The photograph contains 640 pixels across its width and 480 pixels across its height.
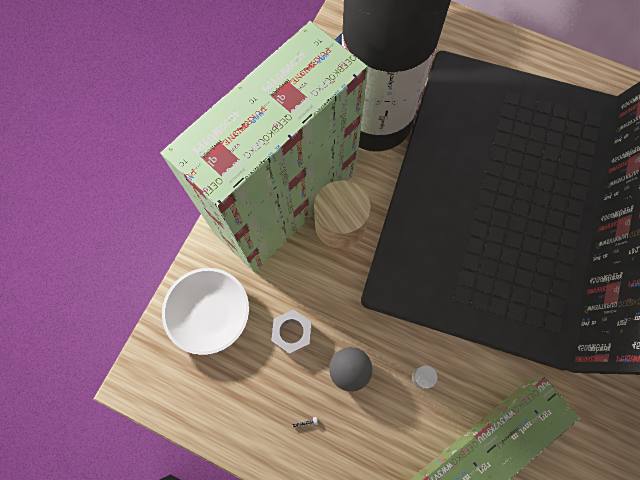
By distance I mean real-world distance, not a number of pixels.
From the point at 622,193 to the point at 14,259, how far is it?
1.223 meters

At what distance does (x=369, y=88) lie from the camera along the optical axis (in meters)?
0.499

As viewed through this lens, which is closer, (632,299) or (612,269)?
(632,299)

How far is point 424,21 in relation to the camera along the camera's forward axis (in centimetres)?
41.1

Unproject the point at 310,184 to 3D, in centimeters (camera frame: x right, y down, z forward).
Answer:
(-0.9, -5.3, 51.0)

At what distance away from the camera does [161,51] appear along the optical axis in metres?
1.381

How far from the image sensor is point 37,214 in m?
1.252

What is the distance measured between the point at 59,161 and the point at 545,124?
1128 mm

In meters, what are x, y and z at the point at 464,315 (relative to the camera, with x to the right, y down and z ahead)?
(0.149, 0.078, 0.547)

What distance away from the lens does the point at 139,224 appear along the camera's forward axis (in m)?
1.242

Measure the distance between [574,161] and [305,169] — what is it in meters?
0.326

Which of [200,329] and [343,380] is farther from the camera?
[200,329]

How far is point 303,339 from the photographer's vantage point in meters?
0.533

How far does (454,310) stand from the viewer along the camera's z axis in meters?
0.549

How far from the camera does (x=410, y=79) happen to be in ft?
1.592

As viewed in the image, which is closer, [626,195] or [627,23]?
[626,195]

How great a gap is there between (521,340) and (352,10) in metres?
0.357
